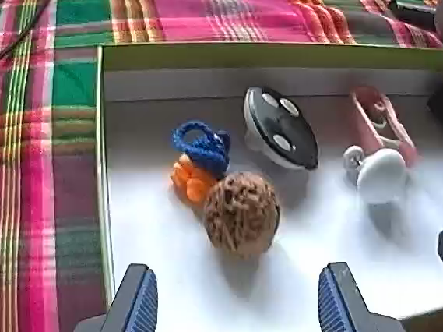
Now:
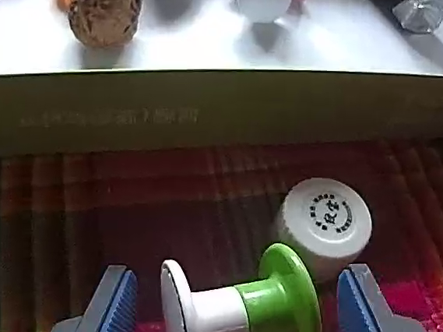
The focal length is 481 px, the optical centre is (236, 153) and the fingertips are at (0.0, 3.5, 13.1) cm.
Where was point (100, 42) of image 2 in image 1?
[245, 257]
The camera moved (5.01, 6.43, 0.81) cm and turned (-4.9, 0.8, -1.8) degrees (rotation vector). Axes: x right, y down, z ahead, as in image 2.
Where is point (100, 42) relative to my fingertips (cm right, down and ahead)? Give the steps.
In image 1: (245, 257)
Lens distortion: small
Without the rotation = (245, 257) rotated by (4.9, -0.8, 1.8) degrees = (236, 215)
Parallax in y = 215 − 42 = 173 px
Pixels from centre = 215 − 153 = 62 px
Depth = (focal length × move down − pixels from centre × move ahead) / parallax = (481 × 6.43 − 62 × 0.81) / 173 = (3092.83 − 50.22) / 173 = 3042.61 / 173 = 17.6 cm
Right of the camera ≈ -5.2 cm
Down from the camera ≈ -4.3 cm
From the fingertips = (right, down, depth) − fingertips = (-5.2, -4.3, 17.6) − (0.0, 3.5, 13.1) = (-5.2, -7.8, 4.5) cm
Would closing now pinch that exact spot? no
